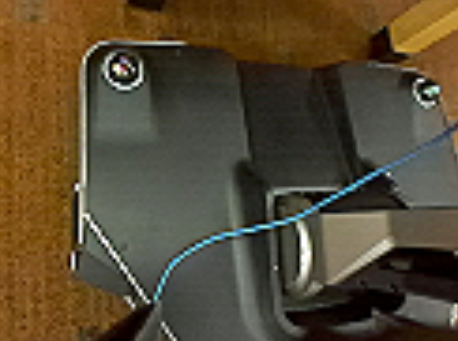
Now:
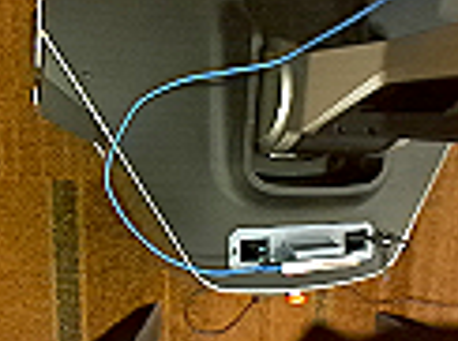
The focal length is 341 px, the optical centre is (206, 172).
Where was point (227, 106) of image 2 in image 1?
[250, 257]
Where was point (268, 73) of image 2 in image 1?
[285, 229]
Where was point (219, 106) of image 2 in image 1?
[244, 258]
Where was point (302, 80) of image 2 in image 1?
[318, 238]
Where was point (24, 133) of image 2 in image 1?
[51, 283]
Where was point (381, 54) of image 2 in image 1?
[386, 221]
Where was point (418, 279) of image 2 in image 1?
out of view
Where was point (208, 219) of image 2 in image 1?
out of view
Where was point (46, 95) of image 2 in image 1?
[85, 263]
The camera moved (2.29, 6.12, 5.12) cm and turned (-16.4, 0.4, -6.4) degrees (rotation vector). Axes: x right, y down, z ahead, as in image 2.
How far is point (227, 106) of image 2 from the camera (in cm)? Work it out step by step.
Match in image 1: (250, 257)
Lens distortion: small
With the camera's turn undone = (250, 257) rotated by (16.4, -0.4, 6.4) degrees = (242, 162)
Disparity in y = 162 - 106 = 56 px
Pixels from centre = 162 - 172 = -10 px
Depth = (focal length * move down - pixels from centre * move ahead) / disparity = (341 * 6.12 - (-10) * 5.12) / 56 = (2086.92 - (-51.2)) / 56 = 2138.12 / 56 = 38.2 cm
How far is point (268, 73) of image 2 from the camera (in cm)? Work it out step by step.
Match in image 1: (285, 229)
Lens distortion: small
With the camera's turn undone = (285, 229) rotated by (16.4, -0.4, 6.4) degrees = (280, 139)
Disparity in y = 139 - 73 = 66 px
Pixels from centre = 139 - 172 = -33 px
Depth = (focal length * move down - pixels from centre * move ahead) / disparity = (341 * 6.12 - (-33) * 5.12) / 66 = (2086.92 - (-168.96)) / 66 = 2255.88 / 66 = 34.2 cm
